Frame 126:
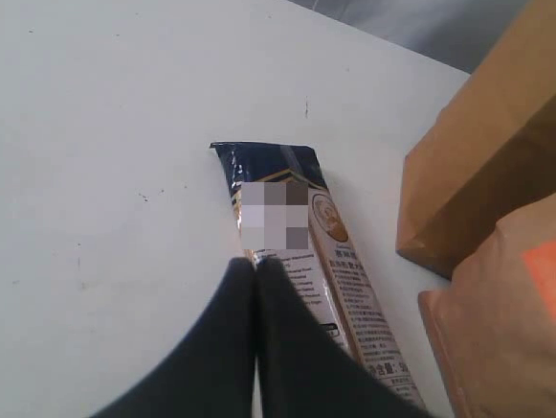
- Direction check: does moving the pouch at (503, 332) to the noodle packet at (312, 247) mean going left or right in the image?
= left
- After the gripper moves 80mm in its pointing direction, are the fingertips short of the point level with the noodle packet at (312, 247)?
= yes
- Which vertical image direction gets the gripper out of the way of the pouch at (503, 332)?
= up
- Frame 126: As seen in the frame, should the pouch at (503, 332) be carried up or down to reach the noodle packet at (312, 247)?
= up
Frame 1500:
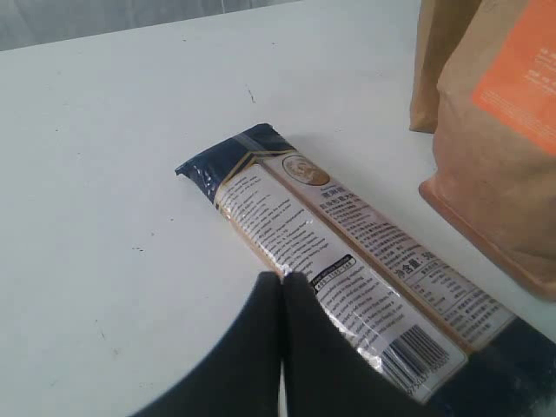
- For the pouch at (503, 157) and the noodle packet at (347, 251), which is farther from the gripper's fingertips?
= pouch
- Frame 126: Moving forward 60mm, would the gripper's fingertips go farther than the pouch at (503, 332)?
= no
